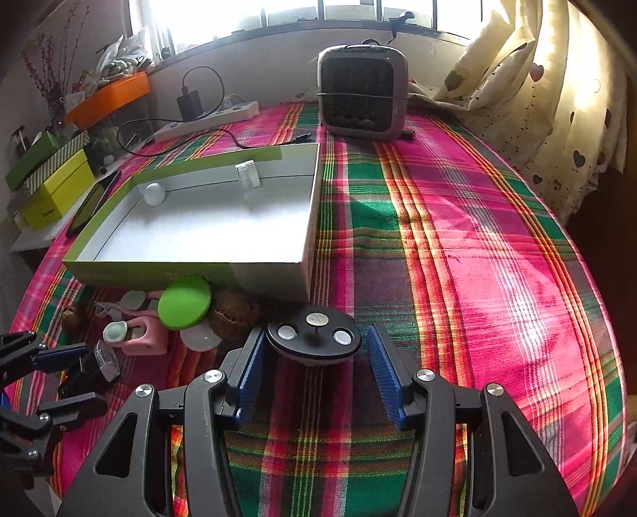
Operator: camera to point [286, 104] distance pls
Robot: about 47.0cm
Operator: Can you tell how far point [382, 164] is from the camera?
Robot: about 24.3cm
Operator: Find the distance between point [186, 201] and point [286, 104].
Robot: about 39.5cm
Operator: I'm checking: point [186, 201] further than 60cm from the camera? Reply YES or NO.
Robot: NO
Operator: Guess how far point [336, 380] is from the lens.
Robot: about 11.1cm
